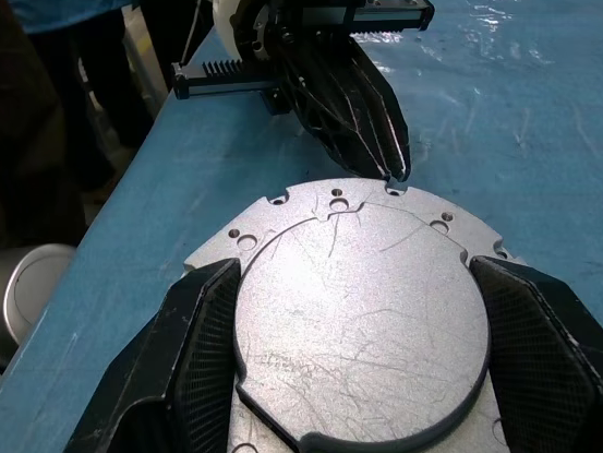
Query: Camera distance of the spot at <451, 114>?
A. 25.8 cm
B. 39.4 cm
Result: A.
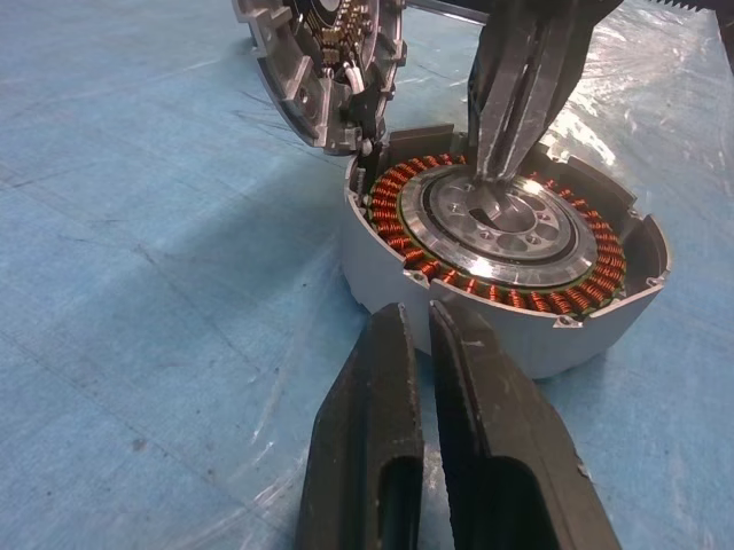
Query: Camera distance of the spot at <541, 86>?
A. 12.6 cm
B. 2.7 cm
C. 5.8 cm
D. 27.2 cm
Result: A.
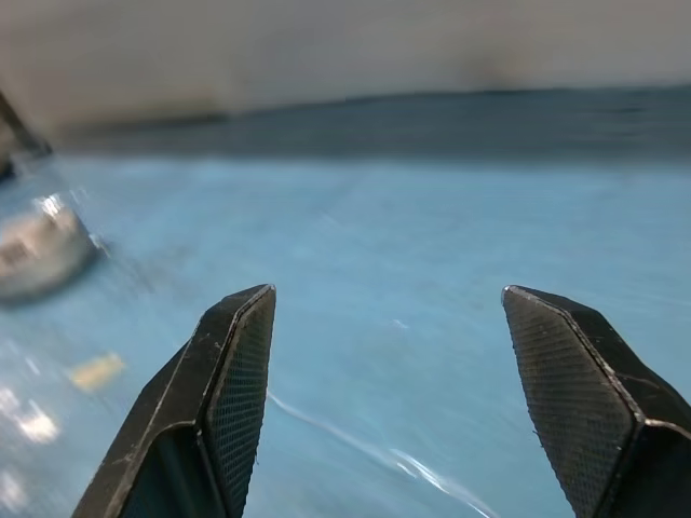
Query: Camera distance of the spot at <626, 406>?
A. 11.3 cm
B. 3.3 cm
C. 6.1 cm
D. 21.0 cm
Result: C.
